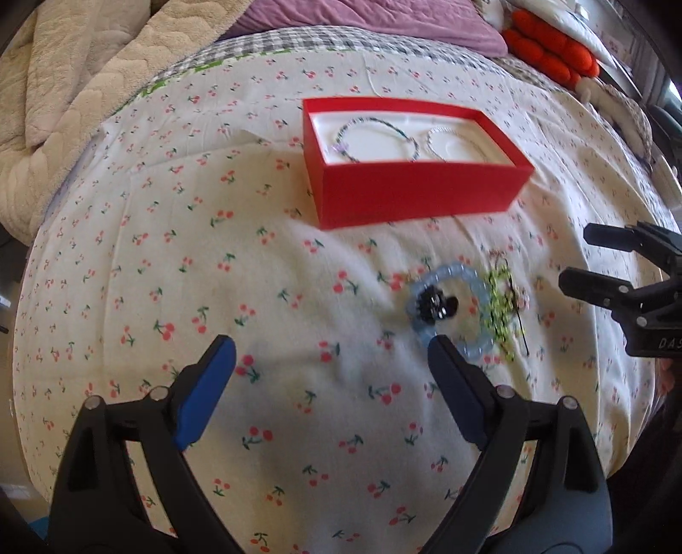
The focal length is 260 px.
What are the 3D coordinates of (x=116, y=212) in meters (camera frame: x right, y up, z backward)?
(-0.211, 0.056, -0.192)

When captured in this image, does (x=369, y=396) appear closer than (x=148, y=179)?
Yes

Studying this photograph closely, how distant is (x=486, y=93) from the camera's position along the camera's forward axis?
312 mm

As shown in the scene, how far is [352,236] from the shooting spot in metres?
0.178

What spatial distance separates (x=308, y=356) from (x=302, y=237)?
0.075m

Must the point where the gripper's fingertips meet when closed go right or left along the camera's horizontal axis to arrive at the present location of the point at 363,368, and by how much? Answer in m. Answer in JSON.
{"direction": "right", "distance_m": 0.019}

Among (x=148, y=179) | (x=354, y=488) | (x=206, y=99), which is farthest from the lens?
(x=206, y=99)

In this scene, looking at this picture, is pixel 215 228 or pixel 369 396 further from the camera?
pixel 215 228

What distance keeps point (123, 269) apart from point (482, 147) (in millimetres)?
327

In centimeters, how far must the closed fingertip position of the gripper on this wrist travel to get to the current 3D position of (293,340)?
2.4

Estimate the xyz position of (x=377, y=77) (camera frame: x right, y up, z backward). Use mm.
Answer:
(66, 265, -290)

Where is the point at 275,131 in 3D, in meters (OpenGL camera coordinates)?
(-0.052, 0.132, -0.223)

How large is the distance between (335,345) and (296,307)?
0.104 feet

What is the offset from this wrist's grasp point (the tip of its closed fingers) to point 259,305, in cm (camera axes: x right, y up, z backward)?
(-4.1, 1.3, -2.0)

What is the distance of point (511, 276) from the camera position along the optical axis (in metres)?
0.170

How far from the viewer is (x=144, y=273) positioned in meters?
0.161

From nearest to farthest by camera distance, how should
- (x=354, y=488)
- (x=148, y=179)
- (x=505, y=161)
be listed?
1. (x=354, y=488)
2. (x=505, y=161)
3. (x=148, y=179)

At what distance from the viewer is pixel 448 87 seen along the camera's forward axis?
11.99 inches

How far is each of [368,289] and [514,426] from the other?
4.61 inches

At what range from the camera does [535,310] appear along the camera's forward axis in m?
0.158

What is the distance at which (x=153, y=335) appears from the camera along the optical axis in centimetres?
14.1

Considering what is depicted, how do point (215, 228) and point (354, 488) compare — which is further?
point (215, 228)

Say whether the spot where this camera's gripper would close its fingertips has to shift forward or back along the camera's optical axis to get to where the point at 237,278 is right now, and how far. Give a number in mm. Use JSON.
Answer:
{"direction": "forward", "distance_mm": 27}

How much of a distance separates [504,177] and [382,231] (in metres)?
0.106

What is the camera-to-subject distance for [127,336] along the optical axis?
14.0cm

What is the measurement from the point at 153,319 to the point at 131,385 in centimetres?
5.0

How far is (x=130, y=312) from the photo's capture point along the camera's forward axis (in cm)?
14.8
